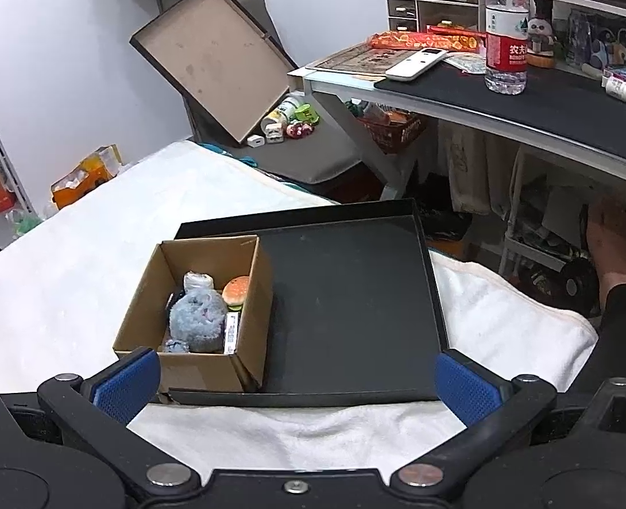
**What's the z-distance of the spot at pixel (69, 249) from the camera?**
around 0.792 m

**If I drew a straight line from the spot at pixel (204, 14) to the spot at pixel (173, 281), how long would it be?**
around 0.851 m

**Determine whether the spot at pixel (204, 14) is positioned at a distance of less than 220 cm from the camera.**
yes

